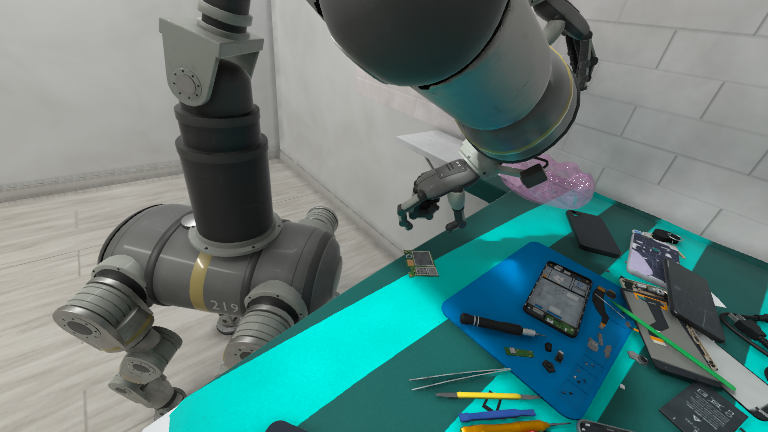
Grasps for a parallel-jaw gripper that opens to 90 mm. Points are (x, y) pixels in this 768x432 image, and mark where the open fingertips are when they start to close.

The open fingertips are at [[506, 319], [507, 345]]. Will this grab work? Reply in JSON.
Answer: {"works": true}

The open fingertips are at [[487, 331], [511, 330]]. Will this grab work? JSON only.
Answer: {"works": false, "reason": "too_narrow"}

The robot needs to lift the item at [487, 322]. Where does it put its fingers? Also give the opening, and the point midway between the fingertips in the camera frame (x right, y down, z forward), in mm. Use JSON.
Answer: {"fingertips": [[491, 344], [504, 317]], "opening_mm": 56, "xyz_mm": [151, 150, 419]}

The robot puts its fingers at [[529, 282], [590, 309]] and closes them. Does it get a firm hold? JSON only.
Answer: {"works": true}

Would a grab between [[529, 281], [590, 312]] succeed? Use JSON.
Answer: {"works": true}

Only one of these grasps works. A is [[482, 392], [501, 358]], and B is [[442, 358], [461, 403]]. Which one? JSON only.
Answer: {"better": "B", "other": "slips"}

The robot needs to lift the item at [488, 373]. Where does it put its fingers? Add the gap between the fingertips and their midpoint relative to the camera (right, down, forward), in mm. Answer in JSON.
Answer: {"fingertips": [[456, 365], [467, 392]], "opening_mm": 31, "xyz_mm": [88, 183, 358]}

